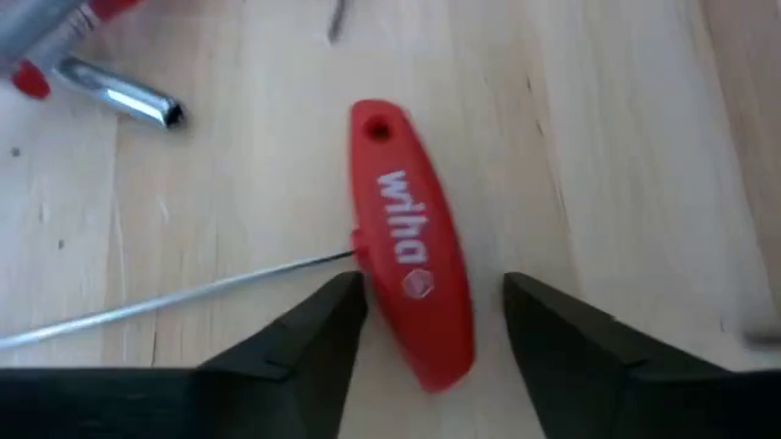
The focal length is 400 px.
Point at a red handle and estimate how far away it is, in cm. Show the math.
Location: (405, 238)
Edges: (370, 100), (443, 389)
Size in the image = √((443 - 370)² + (389 - 100)²) = 298 px
Real size ≈ 6.6 cm
Depth = focal length · real size / size in the image = 400 · 6.6 / 298 = 8.9 cm
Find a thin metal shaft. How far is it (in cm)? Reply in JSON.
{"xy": [95, 318], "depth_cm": 9.7}
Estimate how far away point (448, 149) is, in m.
0.102
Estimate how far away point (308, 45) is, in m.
0.109
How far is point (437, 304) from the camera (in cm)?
8.3
